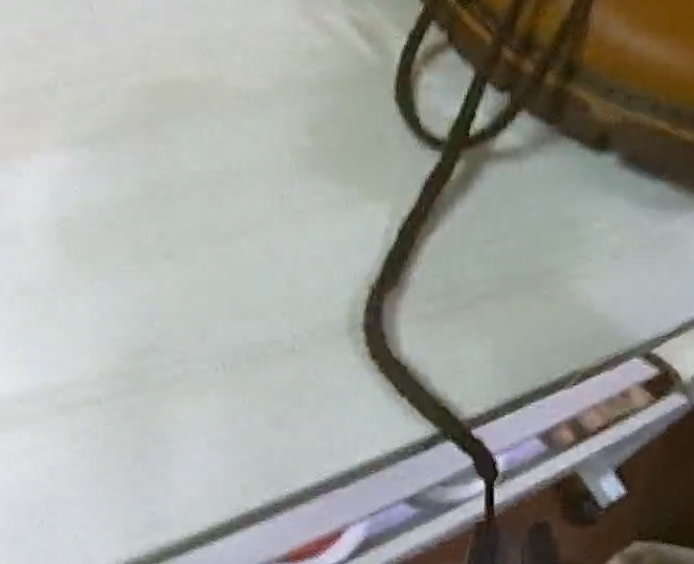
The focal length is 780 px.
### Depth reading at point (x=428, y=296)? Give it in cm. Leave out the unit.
20.7

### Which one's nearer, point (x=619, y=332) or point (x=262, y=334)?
point (x=262, y=334)

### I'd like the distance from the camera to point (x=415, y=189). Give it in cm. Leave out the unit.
22.5

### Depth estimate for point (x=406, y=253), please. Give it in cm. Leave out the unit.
20.9

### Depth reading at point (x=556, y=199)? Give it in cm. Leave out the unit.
23.9

